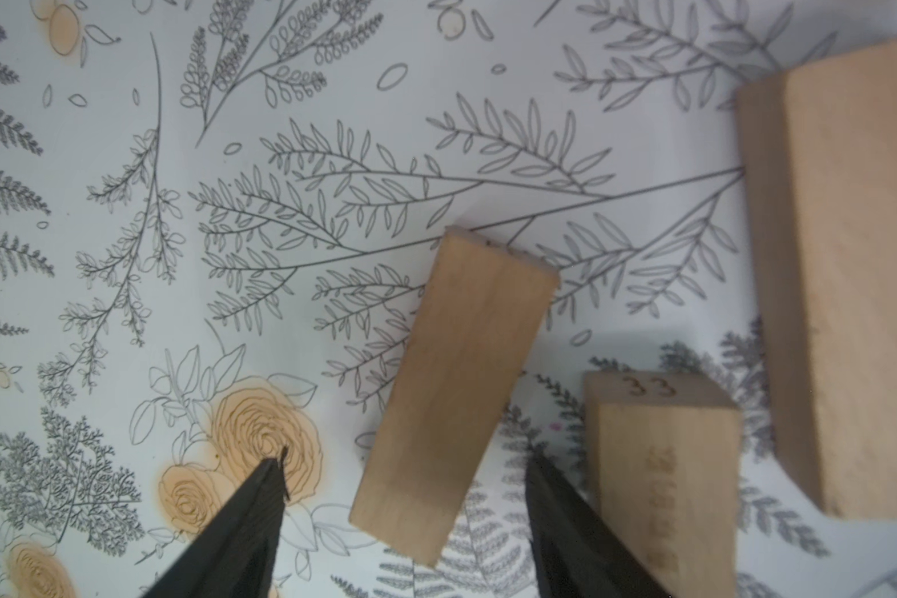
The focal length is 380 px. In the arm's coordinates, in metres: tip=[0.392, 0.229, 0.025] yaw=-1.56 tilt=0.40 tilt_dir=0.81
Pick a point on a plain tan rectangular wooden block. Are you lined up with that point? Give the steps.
Plain tan rectangular wooden block: at (840, 124)
Where the gripper would land: (401, 477)
Gap right in the image ≈ 0.072 m
Gap up in the image ≈ 0.077 m
Image right, in the arm's axes = (cos(yaw), sin(yaw)) = (cos(-1.56), sin(-1.56)) = (0.011, -1.000)
Image up, in the arm's axes = (-sin(yaw), cos(yaw)) = (1.000, 0.011)
Move = gap right × image right + gap up × image up = 0.072 × (0.011, -1.000) + 0.077 × (1.000, 0.011) = (0.078, -0.071) m
Target = tip + move = (0.392, 0.229) + (0.078, -0.071) = (0.470, 0.158) m
Distance to move = √(0.078² + (-0.071)²) = 0.105 m
Lined up (within 0.02 m)? 0.105 ≥ 0.02, so no
